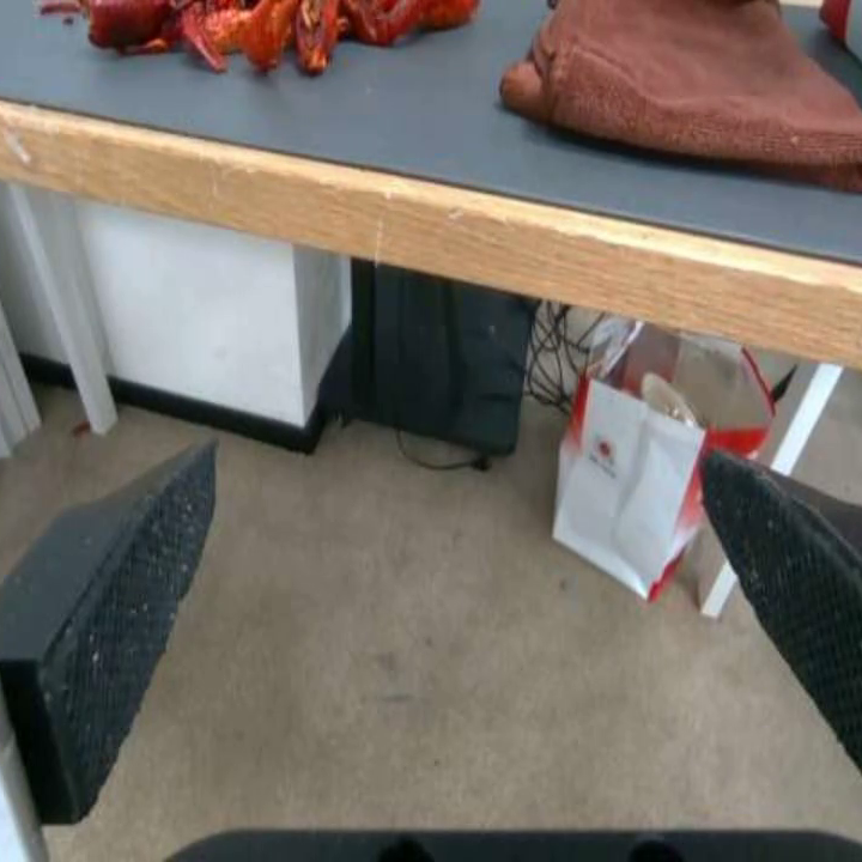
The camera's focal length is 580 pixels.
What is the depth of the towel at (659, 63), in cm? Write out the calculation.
True size ~ 13.9 cm
Edges: (535, 37), (857, 105)
Size in the image = sqrt((857 - 535)**2 + (105 - 37)**2) = 329 px
Distance = focal length * true size / size in the image = 580 * 13.9 / 329 = 24.5 cm
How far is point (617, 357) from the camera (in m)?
1.029
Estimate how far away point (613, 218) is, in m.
0.201
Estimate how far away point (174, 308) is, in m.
1.116
